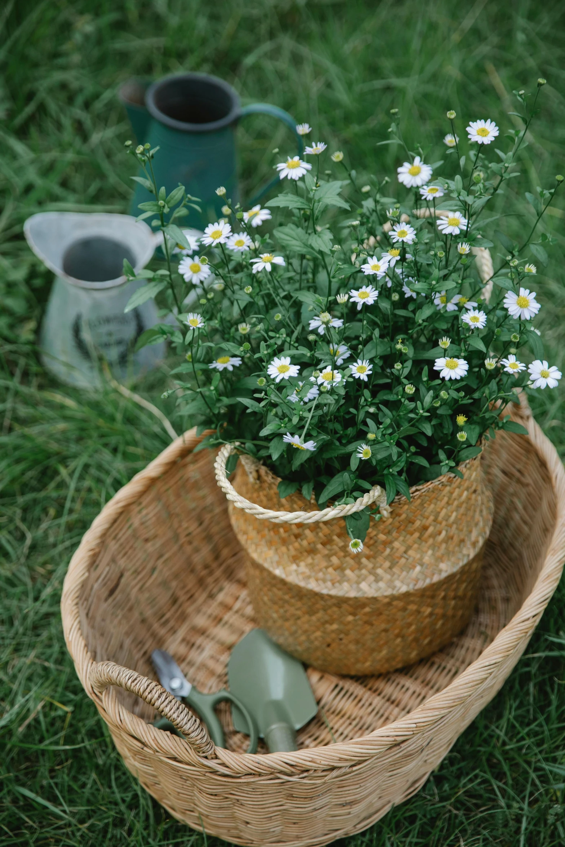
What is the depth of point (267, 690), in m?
1.15
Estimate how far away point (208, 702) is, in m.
1.12
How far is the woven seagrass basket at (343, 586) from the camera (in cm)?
102.0
